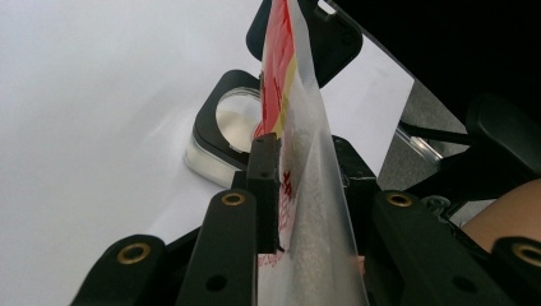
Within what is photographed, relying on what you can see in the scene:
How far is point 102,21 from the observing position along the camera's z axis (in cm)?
27.8

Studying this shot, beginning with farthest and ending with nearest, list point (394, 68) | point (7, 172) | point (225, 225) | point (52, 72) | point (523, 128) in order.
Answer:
point (394, 68), point (523, 128), point (52, 72), point (7, 172), point (225, 225)

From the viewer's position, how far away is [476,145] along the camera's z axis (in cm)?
34.2

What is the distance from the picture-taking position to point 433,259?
0.181ft

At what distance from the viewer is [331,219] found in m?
0.074

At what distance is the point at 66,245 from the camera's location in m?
0.213

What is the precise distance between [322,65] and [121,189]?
0.196m

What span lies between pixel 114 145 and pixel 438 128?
1.529 m

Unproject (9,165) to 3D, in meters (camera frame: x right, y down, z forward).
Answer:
(-0.204, 0.009, 0.214)

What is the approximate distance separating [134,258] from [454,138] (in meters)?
1.463

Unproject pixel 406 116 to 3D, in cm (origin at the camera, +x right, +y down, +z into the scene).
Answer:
(67.7, -18.2, 137.7)

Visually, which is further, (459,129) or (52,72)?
(459,129)

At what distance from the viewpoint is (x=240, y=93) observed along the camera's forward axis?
0.748 ft

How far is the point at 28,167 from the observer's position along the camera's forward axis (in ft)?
0.717

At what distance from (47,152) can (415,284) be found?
275 mm

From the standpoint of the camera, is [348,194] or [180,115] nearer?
[348,194]

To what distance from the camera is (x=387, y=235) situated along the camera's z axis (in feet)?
0.217
